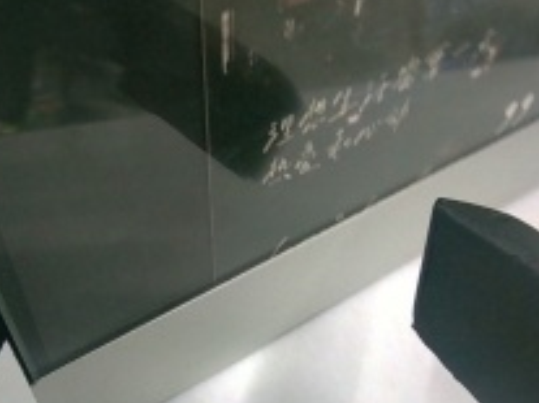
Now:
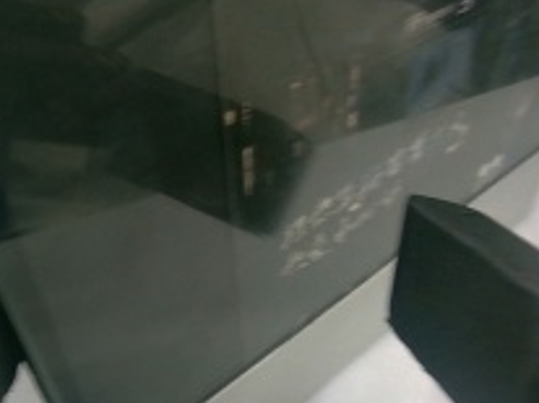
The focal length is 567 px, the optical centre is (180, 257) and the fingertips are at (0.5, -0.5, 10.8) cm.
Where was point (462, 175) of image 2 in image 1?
[486, 109]
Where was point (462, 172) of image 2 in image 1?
[486, 106]
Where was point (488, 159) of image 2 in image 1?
[518, 97]
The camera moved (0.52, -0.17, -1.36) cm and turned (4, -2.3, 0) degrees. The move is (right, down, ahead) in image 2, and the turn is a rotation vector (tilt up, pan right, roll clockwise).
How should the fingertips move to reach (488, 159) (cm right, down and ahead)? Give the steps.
Match in image 1: (518, 97)
Lens distortion: small
Without the rotation = (518, 97) rotated by (-4, 2.3, 0) degrees = (543, 136)
Shift in x = 543 - 488 = 55 px
Pixels from centre = 543 - 180 = 363 px
Depth = (focal length * move right - pixels from centre * move ahead) / shift = (567 * 0.52 - 363 * (-1.36)) / 55 = (294.84 - (-493.68)) / 55 = 788.52 / 55 = 14.3 cm
Right of the camera = (x - centre x) * depth / focal length = (488 - 180) * 14.3 / 567 = 7.8 cm
Down from the camera = (y - centre y) * depth / focal length = (159 - 257) * 14.3 / 567 = -2.5 cm
From the fingertips = (right, down, depth) - fingertips = (7.8, -2.5, 14.3) - (0.5, -0.5, 10.8) = (7.3, -2.0, 3.5) cm
Would the fingertips close on that exact spot? no
